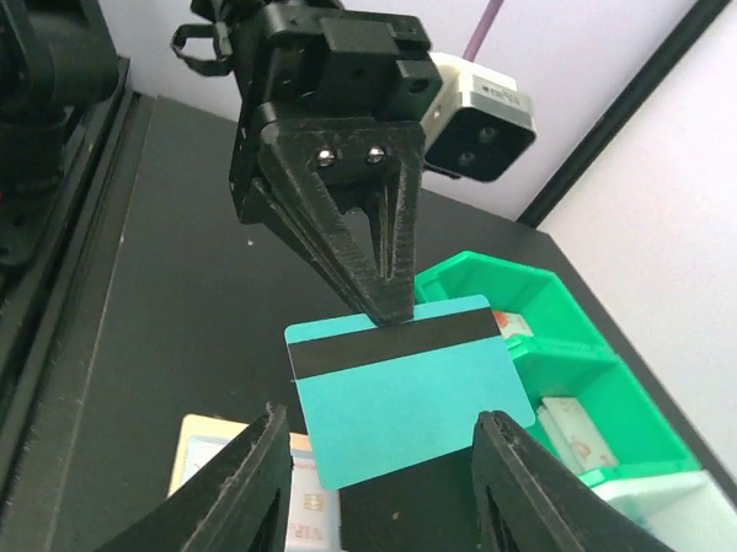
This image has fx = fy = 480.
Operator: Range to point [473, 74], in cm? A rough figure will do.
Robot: 21 centimetres
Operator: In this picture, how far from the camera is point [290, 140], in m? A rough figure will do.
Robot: 0.17 metres
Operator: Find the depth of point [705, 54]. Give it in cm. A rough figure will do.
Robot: 72 centimetres
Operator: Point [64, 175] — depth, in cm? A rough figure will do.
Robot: 40 centimetres
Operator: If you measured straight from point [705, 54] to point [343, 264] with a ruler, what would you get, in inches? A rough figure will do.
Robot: 33 inches
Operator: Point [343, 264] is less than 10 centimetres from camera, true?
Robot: no
